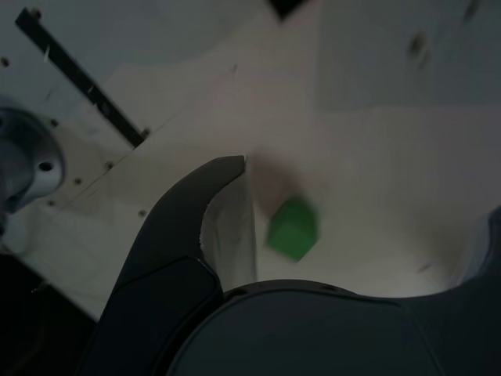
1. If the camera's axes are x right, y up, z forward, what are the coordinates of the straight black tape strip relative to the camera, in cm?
-20.1, 15.0, 27.5
